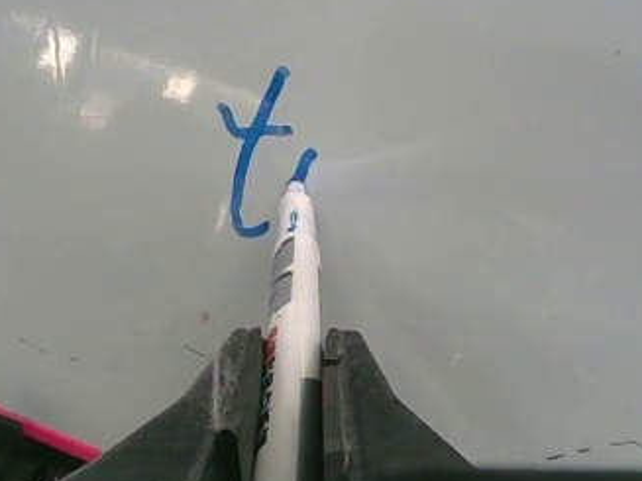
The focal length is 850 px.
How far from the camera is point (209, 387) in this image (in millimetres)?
114

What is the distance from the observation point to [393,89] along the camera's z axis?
0.619 feet

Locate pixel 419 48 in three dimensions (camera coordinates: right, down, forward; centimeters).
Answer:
(2.1, -4.1, 18.3)

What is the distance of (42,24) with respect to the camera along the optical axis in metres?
0.213

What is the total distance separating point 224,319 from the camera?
0.747 ft

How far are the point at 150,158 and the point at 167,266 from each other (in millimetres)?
30

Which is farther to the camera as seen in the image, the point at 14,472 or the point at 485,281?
the point at 14,472

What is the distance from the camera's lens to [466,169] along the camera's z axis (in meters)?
0.190

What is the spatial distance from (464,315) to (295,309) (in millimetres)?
67

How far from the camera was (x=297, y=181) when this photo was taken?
0.205 m

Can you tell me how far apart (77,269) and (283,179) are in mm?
71

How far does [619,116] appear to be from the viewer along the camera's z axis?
17.4cm

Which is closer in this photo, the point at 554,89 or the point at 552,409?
the point at 554,89

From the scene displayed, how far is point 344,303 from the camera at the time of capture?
0.213 m

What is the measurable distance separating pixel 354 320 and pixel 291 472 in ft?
0.357

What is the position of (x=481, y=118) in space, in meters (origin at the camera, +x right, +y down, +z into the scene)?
(0.035, -0.026, 0.184)

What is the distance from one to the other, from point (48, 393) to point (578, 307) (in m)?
0.160

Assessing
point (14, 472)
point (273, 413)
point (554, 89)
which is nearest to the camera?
point (273, 413)

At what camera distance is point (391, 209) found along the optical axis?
7.86 inches

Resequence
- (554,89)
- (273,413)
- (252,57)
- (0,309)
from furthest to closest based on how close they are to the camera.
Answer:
(0,309) > (252,57) > (554,89) > (273,413)

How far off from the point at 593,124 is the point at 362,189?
0.054 metres

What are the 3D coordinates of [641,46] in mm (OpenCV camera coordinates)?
(64, -39, 168)
